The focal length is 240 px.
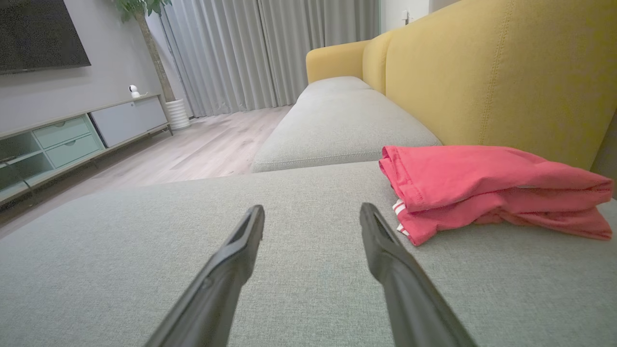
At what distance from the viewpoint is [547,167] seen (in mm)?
220

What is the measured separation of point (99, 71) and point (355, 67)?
263.3 centimetres

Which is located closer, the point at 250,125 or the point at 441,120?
the point at 441,120

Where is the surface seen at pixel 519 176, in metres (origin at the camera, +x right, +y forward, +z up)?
(0.201, 0.220, 0.015)

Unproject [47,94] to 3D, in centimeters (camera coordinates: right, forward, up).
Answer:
(-213.9, 182.0, 80.1)

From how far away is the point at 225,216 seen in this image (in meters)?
0.340

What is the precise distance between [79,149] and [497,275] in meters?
2.631

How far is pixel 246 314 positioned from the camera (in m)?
0.209

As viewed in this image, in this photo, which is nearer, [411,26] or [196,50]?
[411,26]

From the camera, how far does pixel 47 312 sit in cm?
24.2

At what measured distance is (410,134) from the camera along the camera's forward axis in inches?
25.81

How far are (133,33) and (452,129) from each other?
3.688 metres

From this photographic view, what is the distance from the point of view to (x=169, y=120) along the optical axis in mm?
2965

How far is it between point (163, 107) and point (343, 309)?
3.379 meters

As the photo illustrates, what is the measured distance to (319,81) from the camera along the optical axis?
246.9 cm

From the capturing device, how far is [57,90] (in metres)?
1.897

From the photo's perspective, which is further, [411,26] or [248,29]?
[248,29]

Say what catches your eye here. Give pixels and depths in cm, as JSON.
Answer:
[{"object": "TV cabinet", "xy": [72, 135], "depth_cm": 178.8}]
